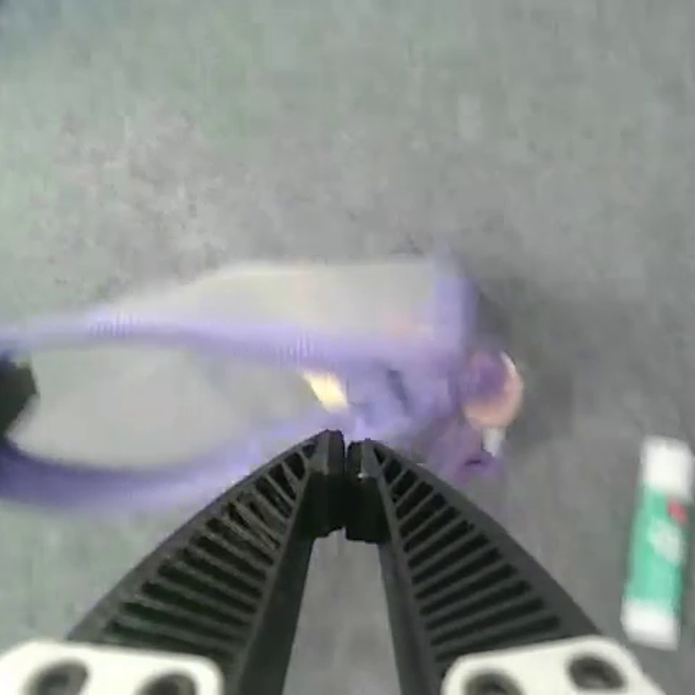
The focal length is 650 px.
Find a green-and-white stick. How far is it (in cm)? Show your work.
Location: (656, 542)
Edge pixels: (647, 644), (671, 439)
Size in the image = sqrt((671 - 647)^2 + (644 - 439)^2) = 206 px
Actual size: about 8.9 cm
Distance = focal length * actual size / size in the image = 650 * 8.9 / 206 = 28.1 cm
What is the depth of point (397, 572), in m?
0.096
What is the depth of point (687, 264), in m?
0.332
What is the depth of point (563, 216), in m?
0.355
